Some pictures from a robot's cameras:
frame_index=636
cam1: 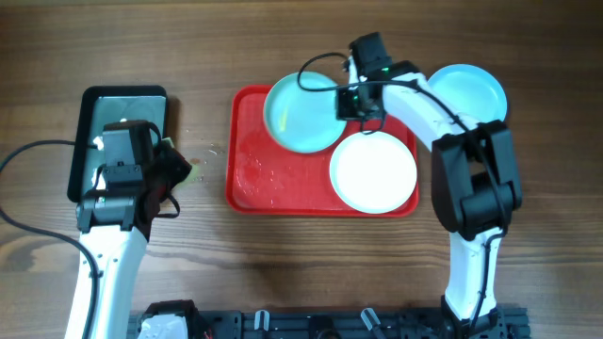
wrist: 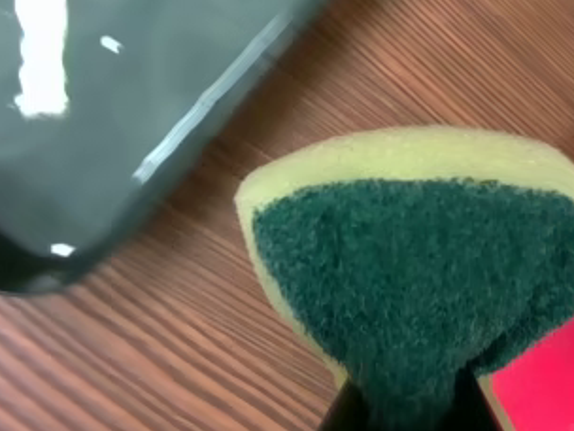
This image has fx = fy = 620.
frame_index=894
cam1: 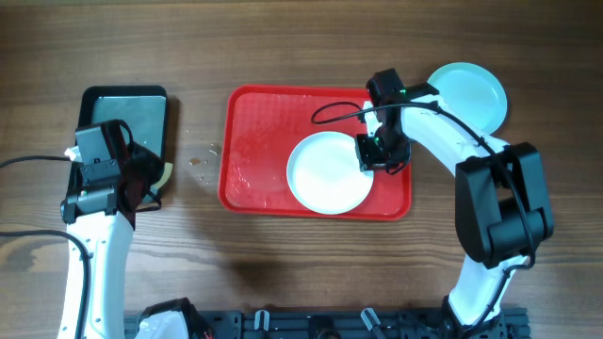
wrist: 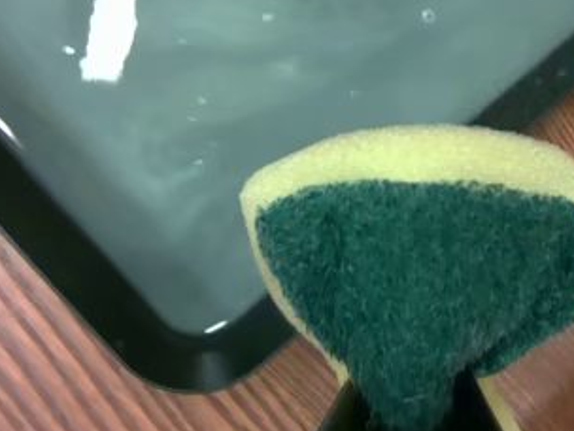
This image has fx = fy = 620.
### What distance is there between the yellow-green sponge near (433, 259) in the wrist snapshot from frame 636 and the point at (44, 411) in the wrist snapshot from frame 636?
about 19.7 centimeters

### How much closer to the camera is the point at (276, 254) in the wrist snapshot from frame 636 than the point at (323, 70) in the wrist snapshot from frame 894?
13.8 centimeters

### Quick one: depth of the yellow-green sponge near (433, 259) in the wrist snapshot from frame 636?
about 7.6 centimeters

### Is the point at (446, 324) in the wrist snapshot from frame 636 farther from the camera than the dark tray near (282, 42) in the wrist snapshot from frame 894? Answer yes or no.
no

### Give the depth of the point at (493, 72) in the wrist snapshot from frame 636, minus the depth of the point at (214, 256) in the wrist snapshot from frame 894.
3.7 centimeters

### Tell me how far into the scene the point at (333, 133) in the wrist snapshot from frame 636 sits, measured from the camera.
about 24.5 centimeters

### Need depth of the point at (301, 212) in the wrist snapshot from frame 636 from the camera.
about 7.8 centimeters

